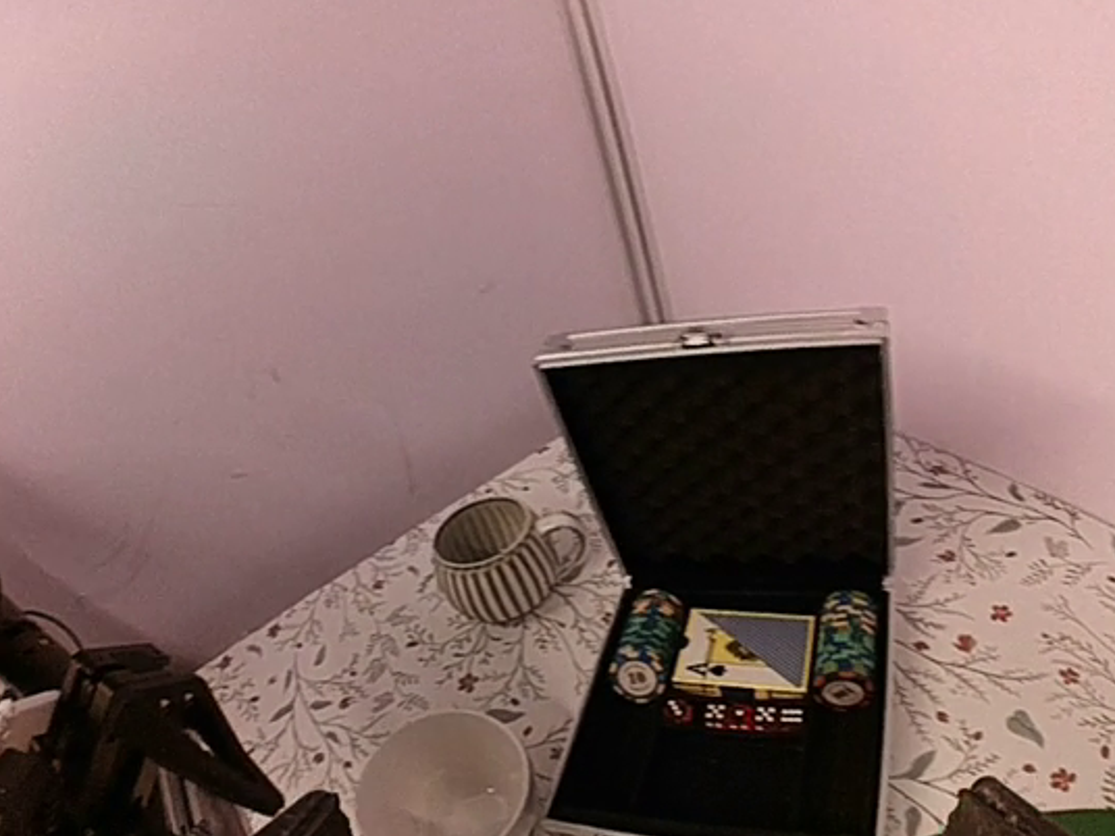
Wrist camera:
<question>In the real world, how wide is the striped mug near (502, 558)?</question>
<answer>I'd say 10.8 centimeters.</answer>
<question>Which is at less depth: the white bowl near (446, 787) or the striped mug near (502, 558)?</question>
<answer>The white bowl is closest.</answer>
